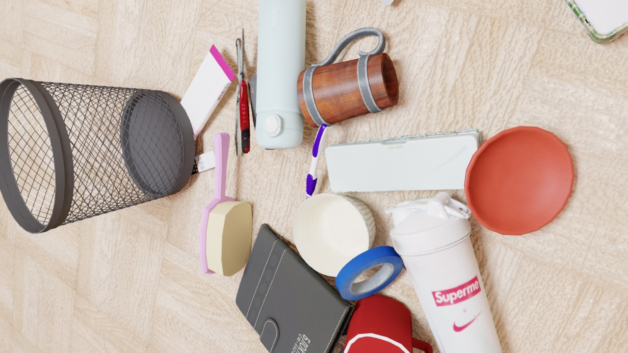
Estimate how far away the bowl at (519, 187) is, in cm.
50.2
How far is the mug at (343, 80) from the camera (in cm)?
58.3
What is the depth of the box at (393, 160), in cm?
57.7
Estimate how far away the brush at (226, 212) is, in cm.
70.8
